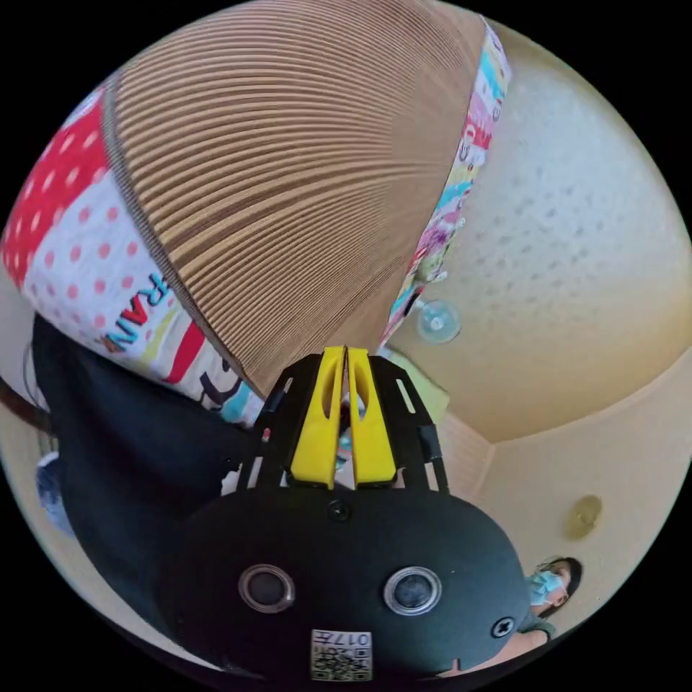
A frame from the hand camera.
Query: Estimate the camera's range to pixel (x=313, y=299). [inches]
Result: It's roughly 12.5 inches from the lens.
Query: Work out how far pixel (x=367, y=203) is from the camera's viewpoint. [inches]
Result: Estimated at 10.6 inches.
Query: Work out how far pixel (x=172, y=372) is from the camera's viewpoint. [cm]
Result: 13.3 centimetres.
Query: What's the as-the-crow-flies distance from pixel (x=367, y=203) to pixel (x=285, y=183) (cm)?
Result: approx 17.5 centimetres
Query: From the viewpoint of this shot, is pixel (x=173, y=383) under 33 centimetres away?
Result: Yes.
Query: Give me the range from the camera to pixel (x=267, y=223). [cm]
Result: Roughly 15.9 centimetres.
